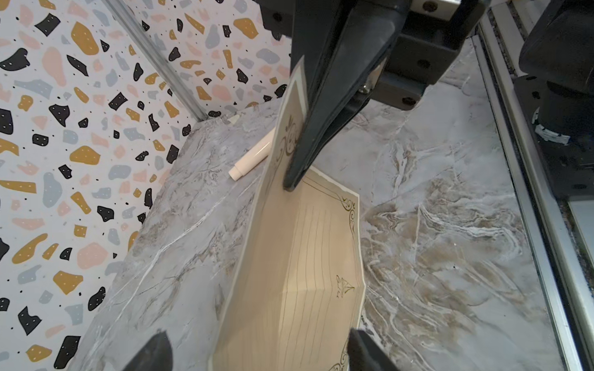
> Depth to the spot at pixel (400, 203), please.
415 mm
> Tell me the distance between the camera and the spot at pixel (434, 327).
315 mm
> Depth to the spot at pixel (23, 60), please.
472 mm
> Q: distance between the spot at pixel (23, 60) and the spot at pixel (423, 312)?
769 mm
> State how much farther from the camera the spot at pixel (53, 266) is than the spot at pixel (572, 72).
181 mm
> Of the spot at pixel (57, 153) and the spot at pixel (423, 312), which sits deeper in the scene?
the spot at pixel (57, 153)
